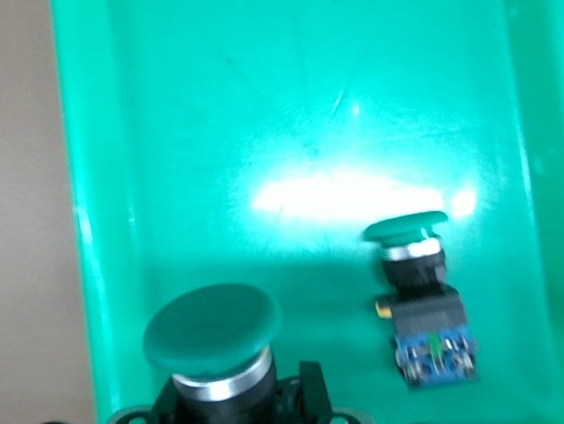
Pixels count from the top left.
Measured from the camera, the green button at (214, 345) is 11.8 cm away.
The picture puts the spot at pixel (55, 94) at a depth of 26.1 cm.
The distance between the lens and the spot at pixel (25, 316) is 25.6 cm.
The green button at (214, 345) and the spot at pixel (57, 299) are 17.6 cm apart.
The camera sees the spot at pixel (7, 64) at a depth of 26.6 cm.
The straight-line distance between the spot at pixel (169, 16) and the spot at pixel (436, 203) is 17.9 cm.
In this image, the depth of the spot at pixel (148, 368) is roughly 24.2 cm.
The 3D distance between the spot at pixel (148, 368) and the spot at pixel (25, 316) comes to 8.1 cm.
